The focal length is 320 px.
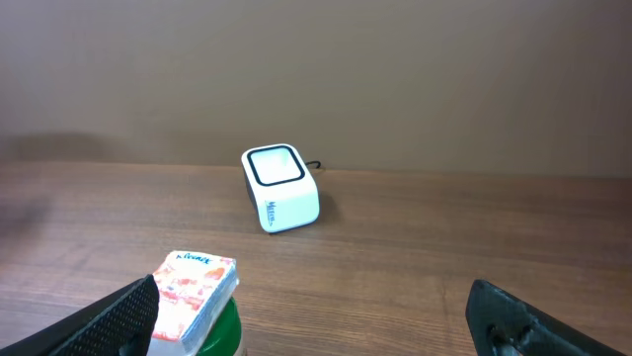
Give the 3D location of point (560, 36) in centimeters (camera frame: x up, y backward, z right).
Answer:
(21.2, -47.7, 37.3)

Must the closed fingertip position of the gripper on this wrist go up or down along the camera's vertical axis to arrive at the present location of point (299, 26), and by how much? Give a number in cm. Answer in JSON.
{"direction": "up", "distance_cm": 28.8}

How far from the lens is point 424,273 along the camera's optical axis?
0.366 m

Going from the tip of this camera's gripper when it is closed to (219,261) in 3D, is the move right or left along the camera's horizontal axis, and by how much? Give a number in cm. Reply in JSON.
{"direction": "left", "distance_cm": 6.8}

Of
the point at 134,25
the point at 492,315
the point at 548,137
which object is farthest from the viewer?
the point at 134,25

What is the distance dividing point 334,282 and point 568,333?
31.1 centimetres

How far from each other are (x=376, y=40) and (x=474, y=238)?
0.341 m

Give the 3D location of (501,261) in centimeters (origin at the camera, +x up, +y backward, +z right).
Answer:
(-10.0, -38.0, 22.5)

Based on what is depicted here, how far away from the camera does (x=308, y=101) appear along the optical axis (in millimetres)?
591

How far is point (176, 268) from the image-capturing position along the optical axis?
22.6 centimetres

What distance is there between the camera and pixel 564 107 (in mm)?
520

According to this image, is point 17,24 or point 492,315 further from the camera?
point 17,24

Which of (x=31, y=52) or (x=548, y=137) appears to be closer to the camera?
(x=548, y=137)

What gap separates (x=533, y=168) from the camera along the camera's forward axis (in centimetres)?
57.5

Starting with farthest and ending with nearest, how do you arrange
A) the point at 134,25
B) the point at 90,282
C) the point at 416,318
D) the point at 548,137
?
the point at 134,25 > the point at 548,137 > the point at 90,282 > the point at 416,318

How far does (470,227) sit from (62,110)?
0.838 m

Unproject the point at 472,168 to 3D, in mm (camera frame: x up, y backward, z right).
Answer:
(16, -594, 298)

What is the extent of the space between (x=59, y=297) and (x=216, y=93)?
40.6cm

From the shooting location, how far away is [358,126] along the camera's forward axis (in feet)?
1.956

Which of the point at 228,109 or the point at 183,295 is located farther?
the point at 228,109

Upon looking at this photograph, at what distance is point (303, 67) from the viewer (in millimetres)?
566

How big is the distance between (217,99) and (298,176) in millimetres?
272

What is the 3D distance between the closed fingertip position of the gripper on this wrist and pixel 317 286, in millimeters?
274

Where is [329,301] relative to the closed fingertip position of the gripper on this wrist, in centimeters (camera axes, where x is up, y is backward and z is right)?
(-9.5, -24.1, 1.8)

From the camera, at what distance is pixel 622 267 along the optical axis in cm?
36.1

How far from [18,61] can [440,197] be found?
87.9cm

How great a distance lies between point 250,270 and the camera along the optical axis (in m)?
0.383
